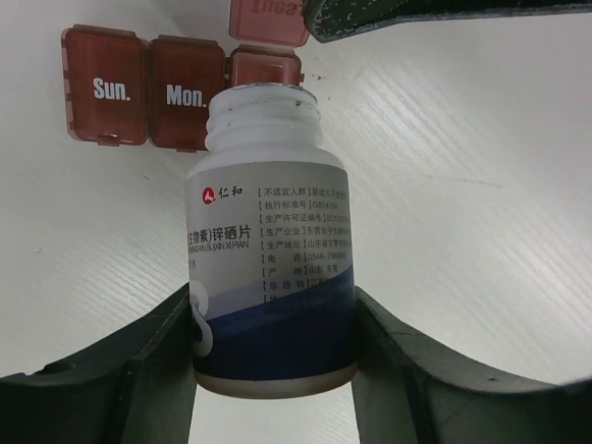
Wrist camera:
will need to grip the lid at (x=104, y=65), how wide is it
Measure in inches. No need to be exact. 1 inch
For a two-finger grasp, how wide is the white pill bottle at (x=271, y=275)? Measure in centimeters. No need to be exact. 5 centimeters
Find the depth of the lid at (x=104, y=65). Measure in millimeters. 140 millimeters
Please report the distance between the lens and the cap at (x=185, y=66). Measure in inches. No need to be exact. 6 inches
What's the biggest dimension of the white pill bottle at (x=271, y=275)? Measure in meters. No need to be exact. 0.08 meters
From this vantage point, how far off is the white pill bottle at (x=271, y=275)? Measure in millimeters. 99 millimeters
